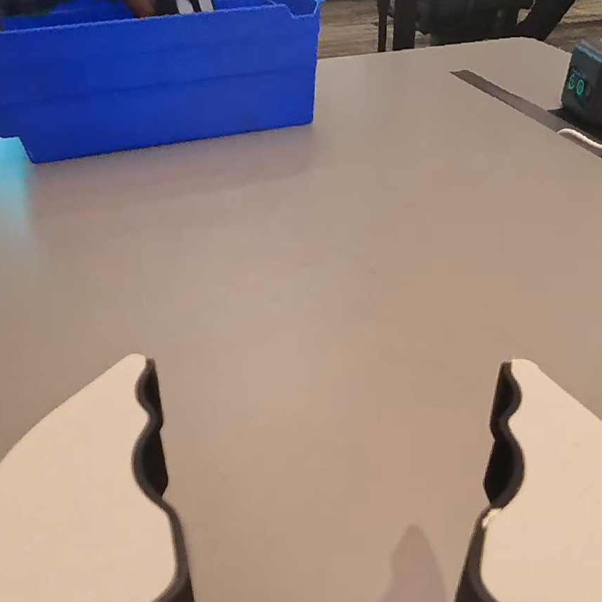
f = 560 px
What's nearer the camera in this picture, pixel (238,504) or pixel (239,135)? Answer in a sentence.
Answer:
Comparing pixel (238,504) and pixel (239,135), the smaller distance from the camera belongs to pixel (238,504).
How far does the camera sit from pixel (435,3) (millimetres)? Answer in a sentence.
Answer:
The range from the camera to pixel (435,3) is 2400 millimetres.
Does pixel (115,388) appear closer to the camera than pixel (517,454) in this picture?
Answer:
No.
Roughly how far is pixel (238,504) from pixel (239,135) in the actual scene (millimetres)? Answer in a sentence.
Answer:
The direct distance between pixel (238,504) and pixel (239,135) works out to 426 millimetres.
Depth of pixel (557,496) from the viewer (millimetres)? Answer in a sentence.
Answer:
Relative to the camera, pixel (557,496) sits at a depth of 80 millimetres.
